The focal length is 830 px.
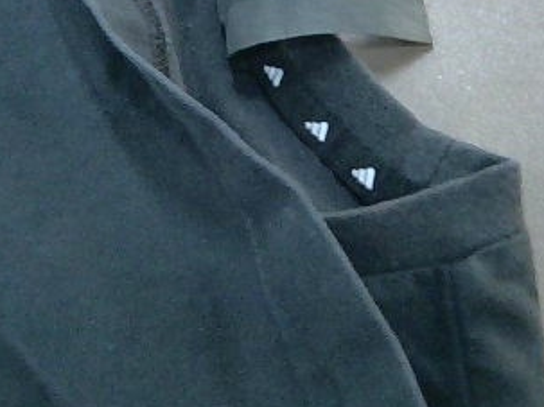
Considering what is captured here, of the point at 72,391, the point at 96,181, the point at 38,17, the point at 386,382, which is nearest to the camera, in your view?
the point at 386,382

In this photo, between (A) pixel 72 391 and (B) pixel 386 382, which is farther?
(A) pixel 72 391

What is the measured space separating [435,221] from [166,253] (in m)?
0.064

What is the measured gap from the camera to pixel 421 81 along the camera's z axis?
0.208 m

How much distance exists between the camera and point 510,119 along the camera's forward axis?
199mm

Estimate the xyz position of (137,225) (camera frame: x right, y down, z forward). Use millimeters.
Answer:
(-33, 5, 205)

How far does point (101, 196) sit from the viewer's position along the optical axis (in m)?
0.211

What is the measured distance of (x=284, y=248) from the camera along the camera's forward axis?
0.610ft

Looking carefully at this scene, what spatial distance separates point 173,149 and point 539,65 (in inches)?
3.66

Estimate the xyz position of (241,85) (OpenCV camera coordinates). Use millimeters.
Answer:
(-8, -31, 217)

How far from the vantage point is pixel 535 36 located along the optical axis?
8.08 inches

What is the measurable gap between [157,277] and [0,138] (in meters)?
0.064

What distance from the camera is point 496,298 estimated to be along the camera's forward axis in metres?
0.176

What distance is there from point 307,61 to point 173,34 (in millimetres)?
41

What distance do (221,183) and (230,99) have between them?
27 millimetres

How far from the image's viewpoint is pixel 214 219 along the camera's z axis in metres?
0.198

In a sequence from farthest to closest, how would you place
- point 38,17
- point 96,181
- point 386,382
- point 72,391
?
point 38,17 → point 96,181 → point 72,391 → point 386,382

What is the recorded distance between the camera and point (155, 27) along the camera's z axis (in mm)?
217

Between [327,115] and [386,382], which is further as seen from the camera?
[327,115]

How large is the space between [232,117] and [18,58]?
0.068 meters

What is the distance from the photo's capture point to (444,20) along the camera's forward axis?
0.700 feet

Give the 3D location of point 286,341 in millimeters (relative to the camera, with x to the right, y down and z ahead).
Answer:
(3, 30, 182)

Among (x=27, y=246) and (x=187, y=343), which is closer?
(x=187, y=343)
